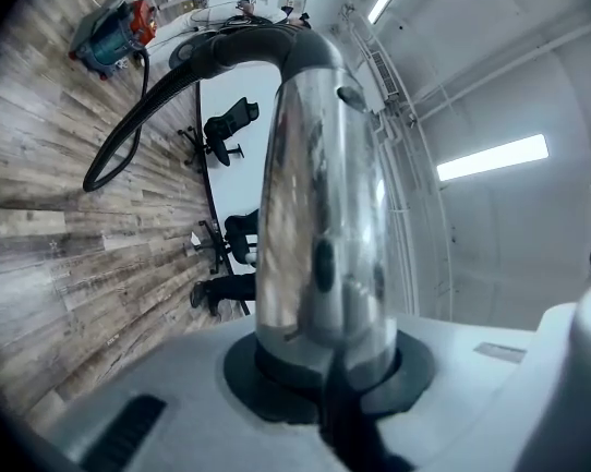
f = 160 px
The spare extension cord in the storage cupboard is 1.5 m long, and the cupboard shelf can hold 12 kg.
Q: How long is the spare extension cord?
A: 1.5 m
Q: How far does the camera sit from the polished metal wand @ x=320, y=220 (cm)?
A: 6
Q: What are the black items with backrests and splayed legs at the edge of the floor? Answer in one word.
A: Chairs
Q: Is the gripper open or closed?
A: Can't tell from this view
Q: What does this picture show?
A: A wide-angle view of a bright room with a wood-look floor and black furniture, with a shiny metal cylinder joined to a dark curved piece in the foreground.
